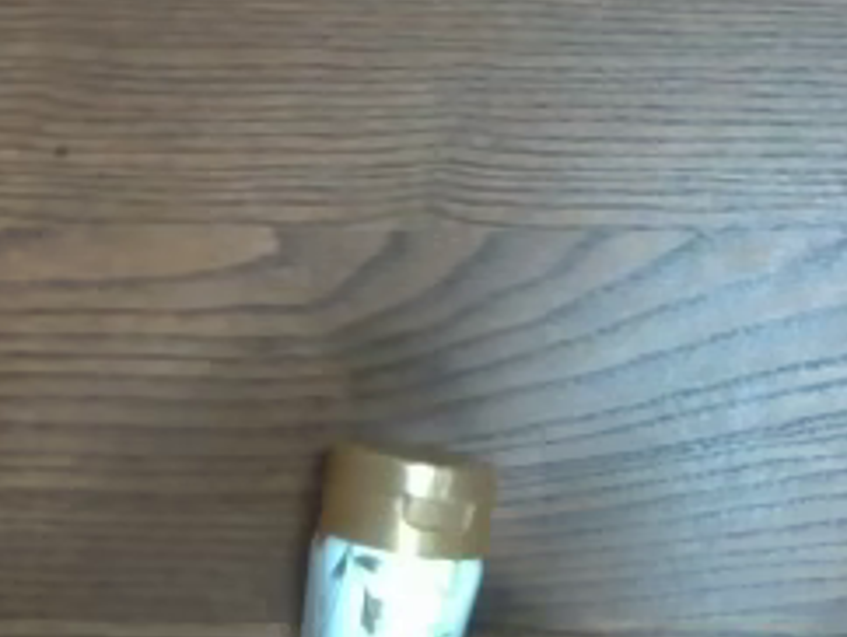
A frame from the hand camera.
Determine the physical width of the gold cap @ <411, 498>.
2.7 cm

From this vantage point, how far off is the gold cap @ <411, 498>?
30.3 cm

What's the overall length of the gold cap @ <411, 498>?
4.6 cm

